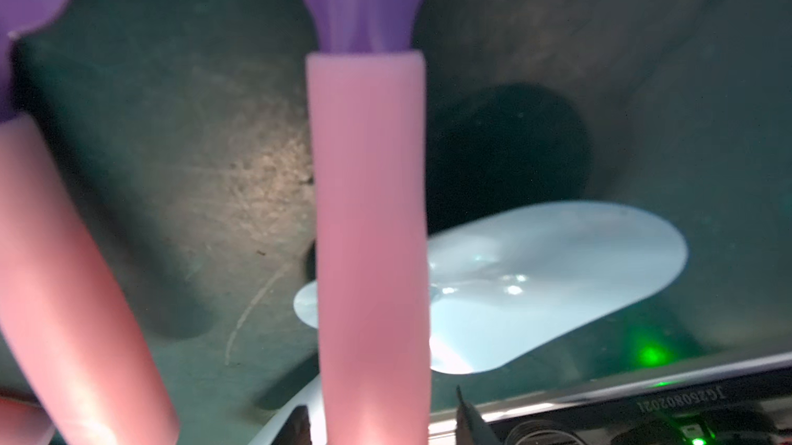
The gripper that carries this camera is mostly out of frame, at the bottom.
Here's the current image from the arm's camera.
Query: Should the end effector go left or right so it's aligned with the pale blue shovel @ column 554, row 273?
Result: right
